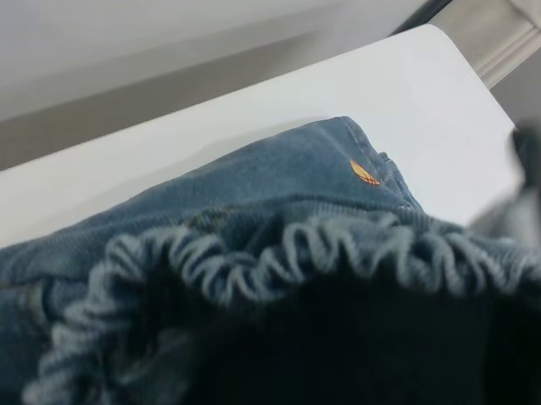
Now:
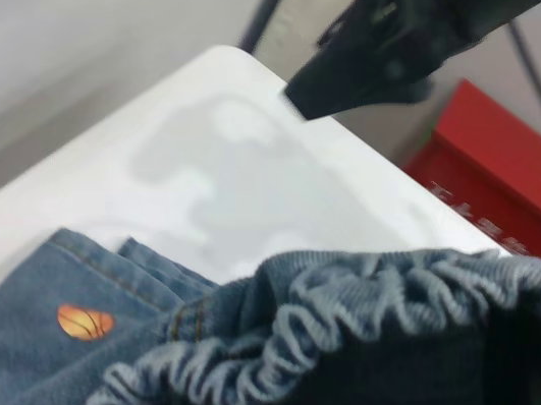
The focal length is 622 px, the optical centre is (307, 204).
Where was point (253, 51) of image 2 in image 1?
hidden
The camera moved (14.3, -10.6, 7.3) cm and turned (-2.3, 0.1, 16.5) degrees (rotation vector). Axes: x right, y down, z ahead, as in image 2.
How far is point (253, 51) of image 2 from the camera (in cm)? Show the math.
Match in image 1: hidden, so can't triangulate
Depth ~ 97.6 cm
